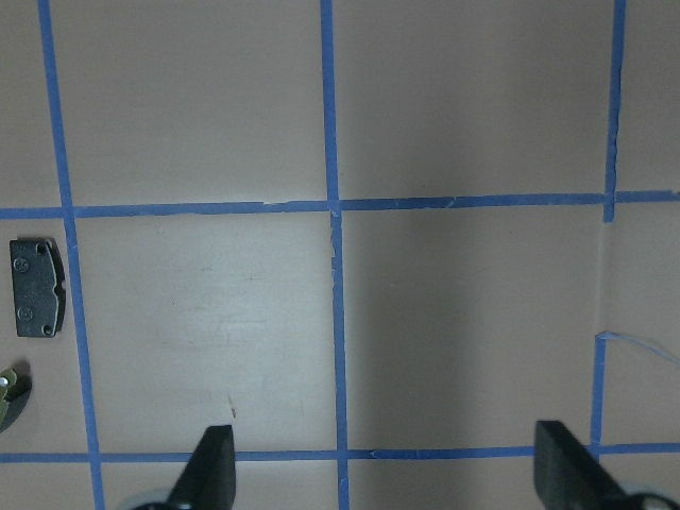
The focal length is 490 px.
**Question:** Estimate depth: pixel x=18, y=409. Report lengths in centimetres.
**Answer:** ~46.6 centimetres

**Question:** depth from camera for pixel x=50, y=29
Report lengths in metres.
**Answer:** ~0.421 metres

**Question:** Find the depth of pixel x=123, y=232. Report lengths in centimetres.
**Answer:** ~44.6 centimetres

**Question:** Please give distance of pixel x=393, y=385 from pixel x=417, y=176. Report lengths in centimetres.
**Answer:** ~19.4 centimetres

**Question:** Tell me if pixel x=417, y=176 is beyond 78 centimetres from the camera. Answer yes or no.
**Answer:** No

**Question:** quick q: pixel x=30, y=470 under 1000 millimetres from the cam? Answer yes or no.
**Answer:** Yes

